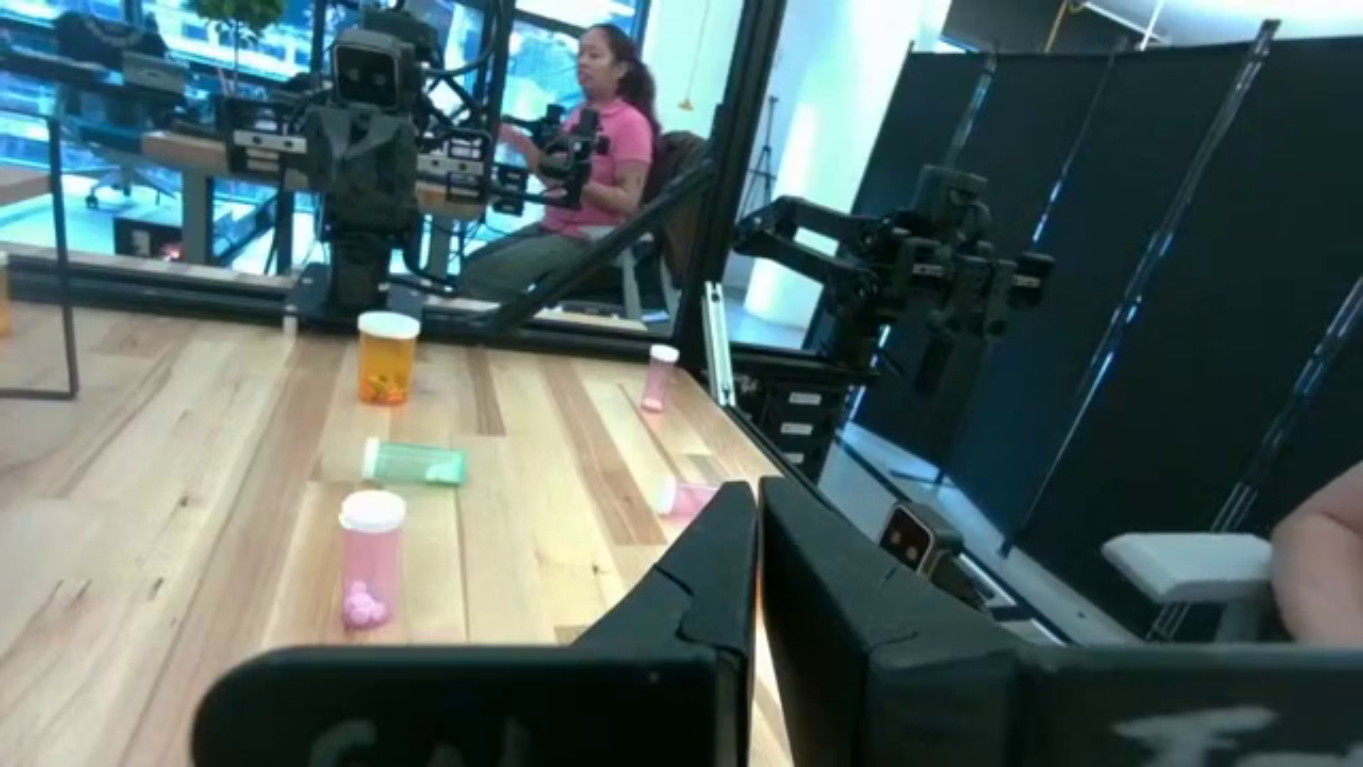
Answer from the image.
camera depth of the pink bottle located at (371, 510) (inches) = 12.4
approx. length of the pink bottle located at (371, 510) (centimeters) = 6.7
